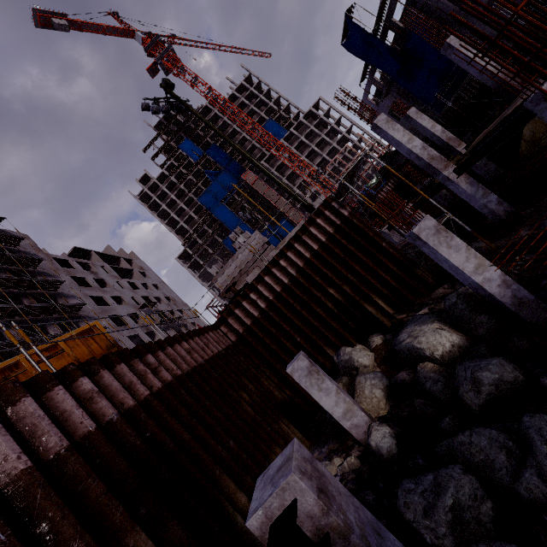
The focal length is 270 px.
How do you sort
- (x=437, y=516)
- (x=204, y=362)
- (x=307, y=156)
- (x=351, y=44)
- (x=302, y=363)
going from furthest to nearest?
(x=307, y=156) → (x=351, y=44) → (x=204, y=362) → (x=302, y=363) → (x=437, y=516)

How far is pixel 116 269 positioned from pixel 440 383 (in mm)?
57775

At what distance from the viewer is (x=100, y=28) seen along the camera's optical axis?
2611 inches

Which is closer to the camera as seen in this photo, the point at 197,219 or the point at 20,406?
the point at 20,406

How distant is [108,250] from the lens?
193 ft

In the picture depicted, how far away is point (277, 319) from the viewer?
12062 mm

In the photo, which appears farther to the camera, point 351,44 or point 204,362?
point 351,44

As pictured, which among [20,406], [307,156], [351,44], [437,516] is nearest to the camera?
[20,406]

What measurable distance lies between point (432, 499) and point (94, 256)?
58.3 m

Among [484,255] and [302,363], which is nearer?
[302,363]

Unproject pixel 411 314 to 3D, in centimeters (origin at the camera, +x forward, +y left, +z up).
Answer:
(1073, -541, -163)

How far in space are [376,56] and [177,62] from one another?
205 ft

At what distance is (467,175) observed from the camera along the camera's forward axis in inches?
473

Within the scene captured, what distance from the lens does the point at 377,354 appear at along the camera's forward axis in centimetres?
981

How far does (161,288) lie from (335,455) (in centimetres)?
5916

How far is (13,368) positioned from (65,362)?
93cm

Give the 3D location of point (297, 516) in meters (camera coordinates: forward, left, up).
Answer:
(2.13, -0.18, -1.89)

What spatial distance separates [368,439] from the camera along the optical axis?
6.42m

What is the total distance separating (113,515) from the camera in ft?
11.3

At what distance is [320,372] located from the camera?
7281mm

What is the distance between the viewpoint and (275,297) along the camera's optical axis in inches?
483

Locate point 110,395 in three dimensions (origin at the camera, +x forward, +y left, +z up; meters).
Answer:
(5.05, 3.01, -2.25)

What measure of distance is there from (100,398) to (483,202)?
49.0ft
